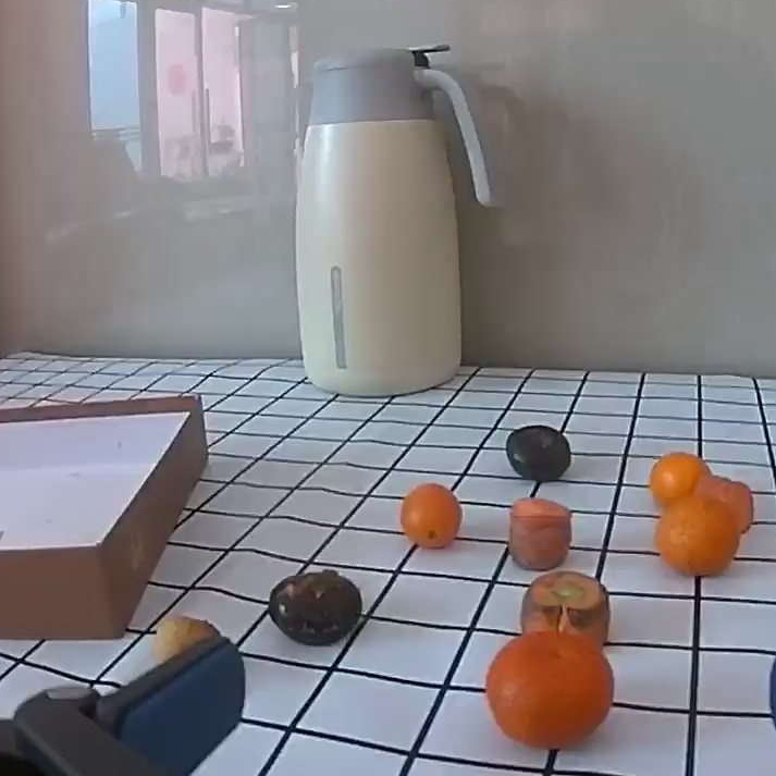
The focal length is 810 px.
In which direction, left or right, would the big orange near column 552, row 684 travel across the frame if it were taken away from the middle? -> Right
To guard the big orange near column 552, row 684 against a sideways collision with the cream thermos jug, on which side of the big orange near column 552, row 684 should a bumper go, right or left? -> Left
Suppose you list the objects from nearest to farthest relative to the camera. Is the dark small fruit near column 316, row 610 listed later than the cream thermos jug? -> No
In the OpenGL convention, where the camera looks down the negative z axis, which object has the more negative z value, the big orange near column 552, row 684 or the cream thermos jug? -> The cream thermos jug
